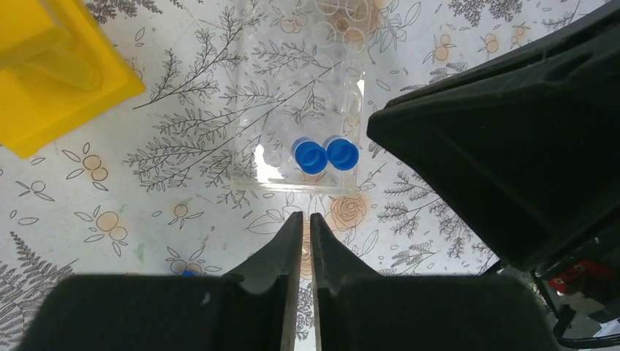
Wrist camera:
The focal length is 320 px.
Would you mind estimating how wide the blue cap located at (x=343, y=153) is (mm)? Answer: 14mm
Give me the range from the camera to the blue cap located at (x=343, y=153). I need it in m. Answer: 0.137m
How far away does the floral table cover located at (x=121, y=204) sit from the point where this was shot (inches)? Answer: 7.6in
